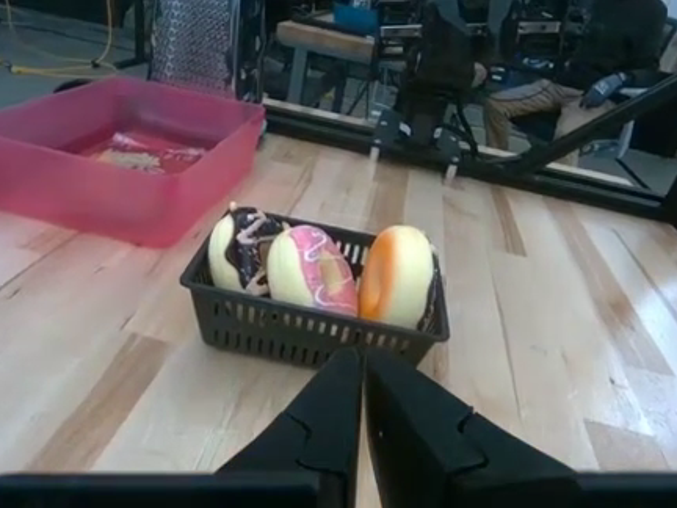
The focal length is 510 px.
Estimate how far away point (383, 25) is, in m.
0.51
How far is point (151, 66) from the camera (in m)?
0.62
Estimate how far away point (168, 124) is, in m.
0.62
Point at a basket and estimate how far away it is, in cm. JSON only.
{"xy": [256, 325], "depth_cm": 30.3}
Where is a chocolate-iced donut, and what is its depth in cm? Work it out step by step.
Location: (245, 231)
Endpoints: (211, 240), (265, 256)
Span in the image = √((265 - 211)² + (256 - 240)²) = 56 px
Real span ≈ 3.5 cm
Depth = focal length × real span / span in the image = 510 × 3.5 / 56 = 31.9 cm
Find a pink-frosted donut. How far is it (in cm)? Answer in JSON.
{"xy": [311, 281], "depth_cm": 30.5}
